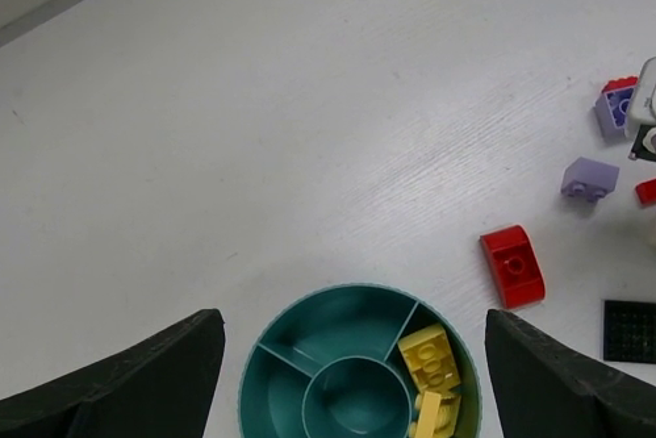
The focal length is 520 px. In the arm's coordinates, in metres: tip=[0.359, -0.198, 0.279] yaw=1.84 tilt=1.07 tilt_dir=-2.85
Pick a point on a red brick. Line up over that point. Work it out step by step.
Red brick: pixel (513, 266)
Going straight down, the gripper lands at: (376, 341)
Error right in the image ≈ 0.106 m
Error up in the image ≈ 0.057 m
Image right, in the arm's axes = (cos(yaw), sin(yaw)) = (cos(1.84), sin(1.84)) = (-0.266, 0.964)
Image up, in the arm's axes = (-sin(yaw), cos(yaw)) = (-0.964, -0.266)
Move = error right × image right + error up × image up = 0.106 × (-0.266, 0.964) + 0.057 × (-0.964, -0.266) = (-0.083, 0.087) m
Target = tip + move = (0.359, -0.198) + (-0.083, 0.087) = (0.276, -0.111) m
Length of the move = √((-0.083)² + 0.087²) = 0.120 m
Lined up already (within 0.02 m)? 0.120 ≥ 0.02, so no
